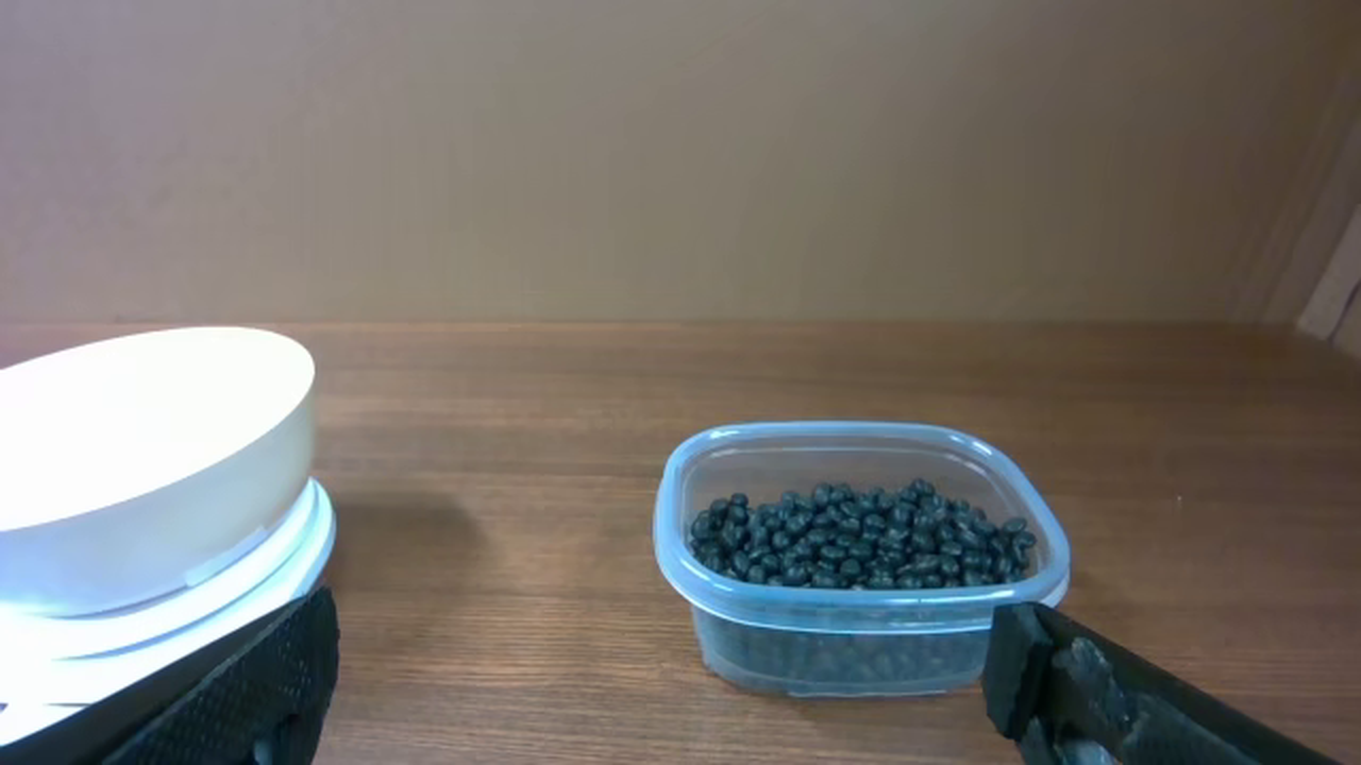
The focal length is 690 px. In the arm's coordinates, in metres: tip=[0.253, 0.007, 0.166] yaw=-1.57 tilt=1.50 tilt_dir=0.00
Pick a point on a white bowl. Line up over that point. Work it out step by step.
White bowl: at (158, 426)
Where the gripper would land: below the image
Error right in the image ≈ -0.280 m
Error up in the image ≈ 0.242 m
Image right, in the arm's axes = (cos(yaw), sin(yaw)) = (cos(-1.57), sin(-1.57)) = (0.001, -1.000)
Image up, in the arm's axes = (-sin(yaw), cos(yaw)) = (1.000, 0.001)
Move = error right × image right + error up × image up = -0.280 × (0.001, -1.000) + 0.242 × (1.000, 0.001) = (0.242, 0.280) m
New position = tip + move = (0.253, 0.007) + (0.242, 0.280) = (0.495, 0.287) m
Length of the move = √(0.242² + 0.280²) = 0.370 m
Lined up to begin with (within 0.02 m)? 0.370 ≥ 0.02, so no
